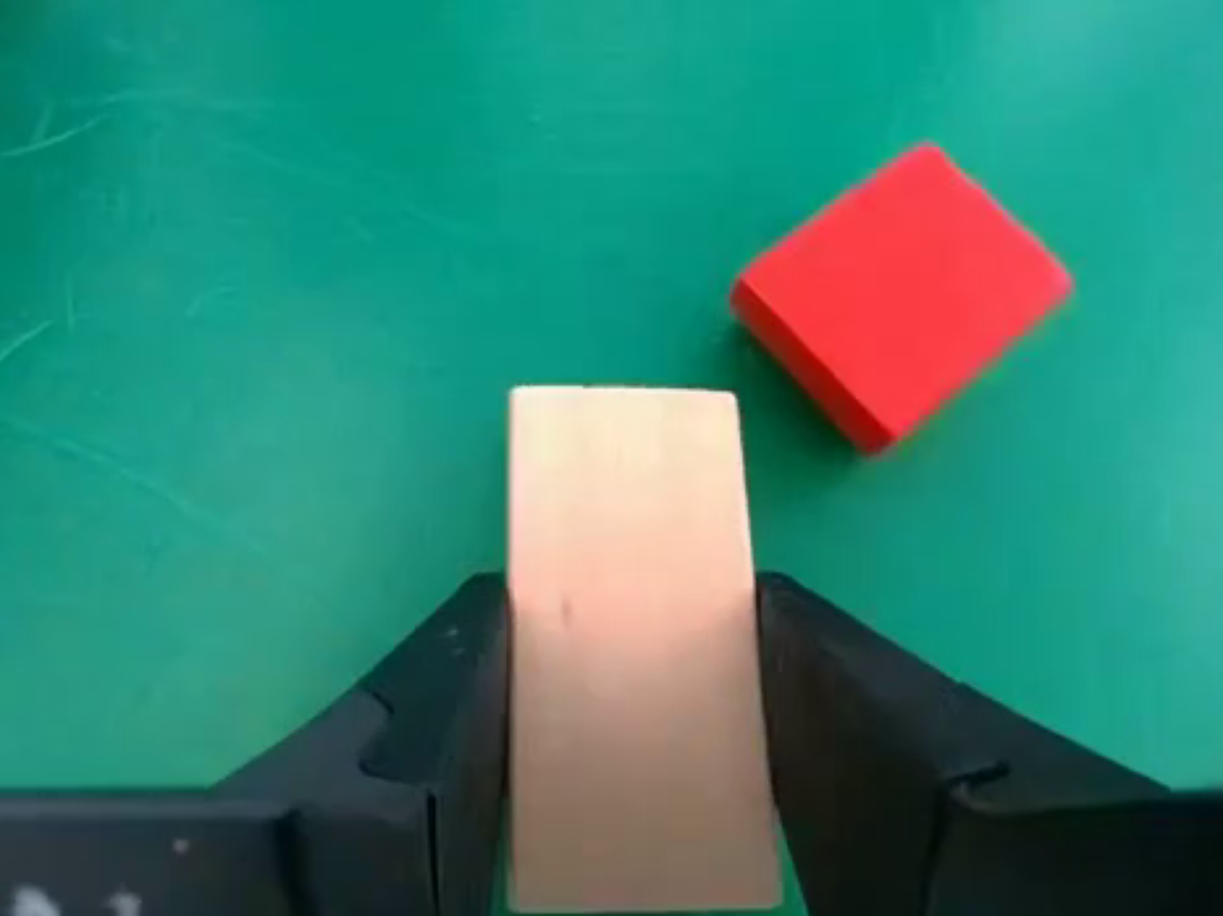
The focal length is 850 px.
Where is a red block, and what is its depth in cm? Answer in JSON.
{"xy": [901, 292], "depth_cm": 10.2}
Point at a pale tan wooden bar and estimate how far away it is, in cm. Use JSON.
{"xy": [625, 499], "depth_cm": 9.6}
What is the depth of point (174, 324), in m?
0.110
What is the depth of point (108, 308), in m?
0.109
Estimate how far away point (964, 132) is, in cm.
13.6
